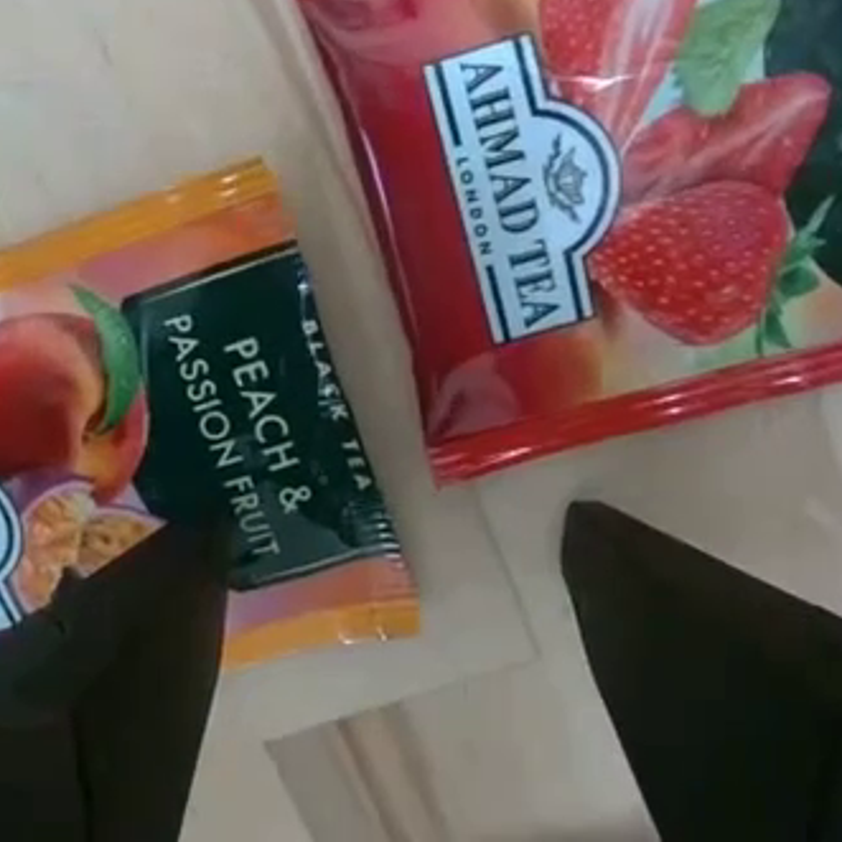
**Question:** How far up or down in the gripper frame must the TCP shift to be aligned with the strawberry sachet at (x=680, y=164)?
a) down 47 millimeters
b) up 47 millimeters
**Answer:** b)

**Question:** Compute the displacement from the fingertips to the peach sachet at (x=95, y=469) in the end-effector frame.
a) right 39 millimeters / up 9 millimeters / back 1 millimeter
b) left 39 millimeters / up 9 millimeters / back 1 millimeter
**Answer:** b)

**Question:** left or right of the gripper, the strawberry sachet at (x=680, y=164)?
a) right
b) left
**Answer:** a)

